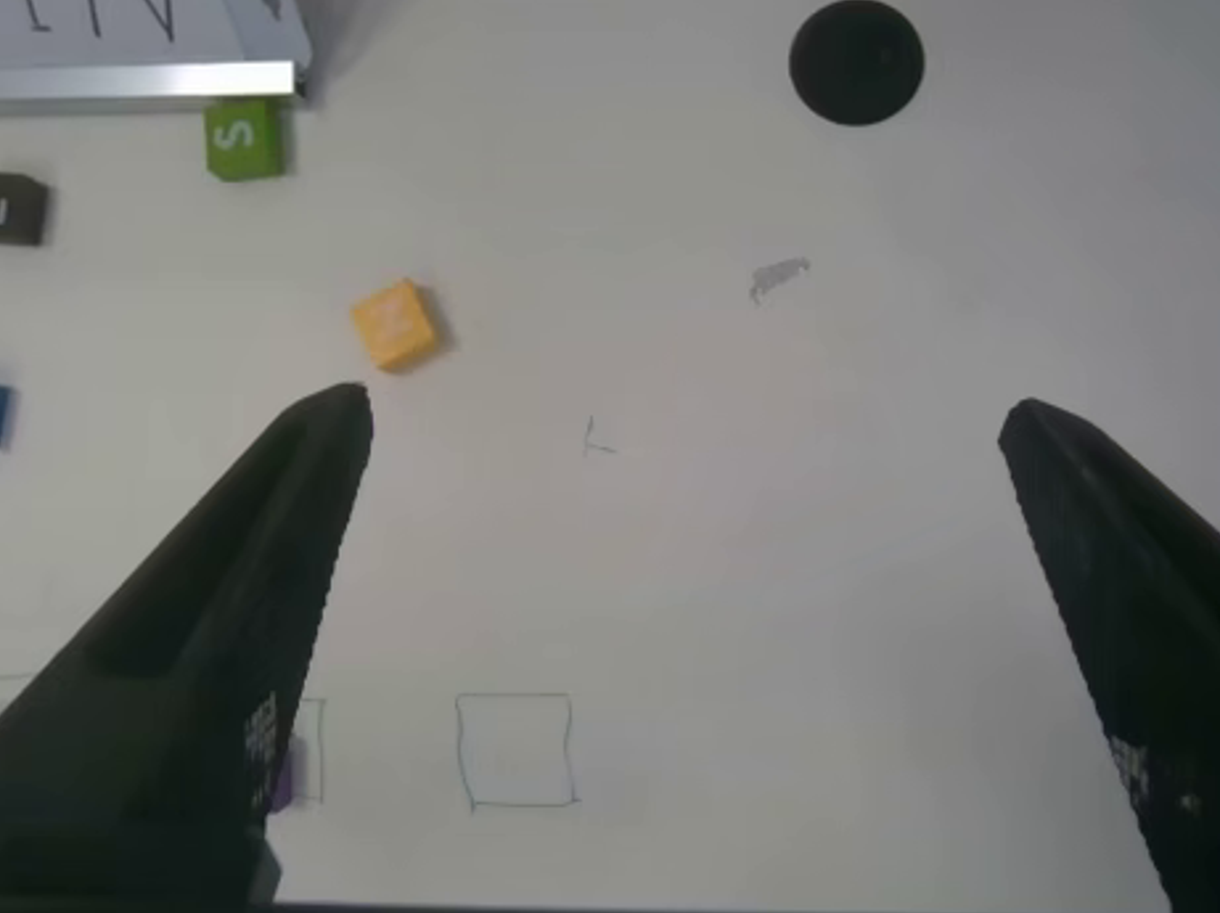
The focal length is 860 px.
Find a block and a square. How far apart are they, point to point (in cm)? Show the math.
Block: at (3, 199), depth ≈ 38.5 cm
Square: at (514, 723), depth ≈ 36.9 cm
Gap across the image ≈ 32.9 cm
Depth gap = 38.5 - 36.9 = 1.6 cm
Total distance = √(gap across the image² + depth gap²) = √(32.9² + 1.6²) = 32.9 cm
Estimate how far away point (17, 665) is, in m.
0.386
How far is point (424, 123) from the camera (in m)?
0.391
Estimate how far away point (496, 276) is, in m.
0.384
